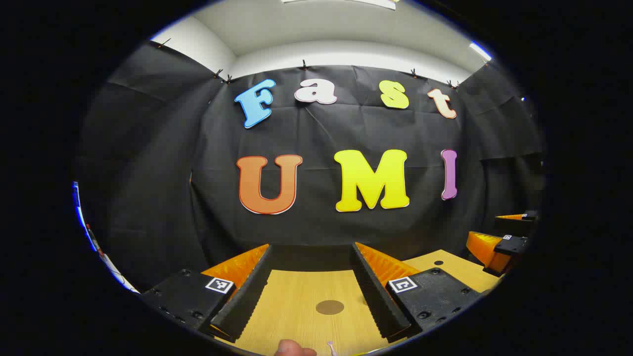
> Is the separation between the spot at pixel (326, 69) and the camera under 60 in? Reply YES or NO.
YES
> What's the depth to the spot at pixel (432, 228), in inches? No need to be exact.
~23 in
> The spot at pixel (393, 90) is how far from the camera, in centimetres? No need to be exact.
~64 cm
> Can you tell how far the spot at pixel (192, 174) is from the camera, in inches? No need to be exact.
~23 in
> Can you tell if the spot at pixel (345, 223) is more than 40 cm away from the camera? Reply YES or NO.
YES
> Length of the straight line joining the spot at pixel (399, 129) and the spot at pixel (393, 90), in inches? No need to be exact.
~11 in
